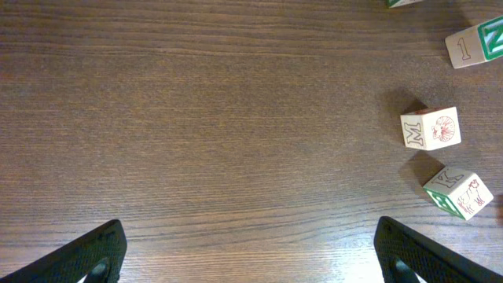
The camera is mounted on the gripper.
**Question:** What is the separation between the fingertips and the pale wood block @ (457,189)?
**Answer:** 20.7 cm

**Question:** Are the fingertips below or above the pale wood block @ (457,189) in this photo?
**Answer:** below

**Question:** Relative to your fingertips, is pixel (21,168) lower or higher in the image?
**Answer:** higher

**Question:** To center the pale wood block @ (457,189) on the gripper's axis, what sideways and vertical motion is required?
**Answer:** 17.2 cm to the right; 5.6 cm down

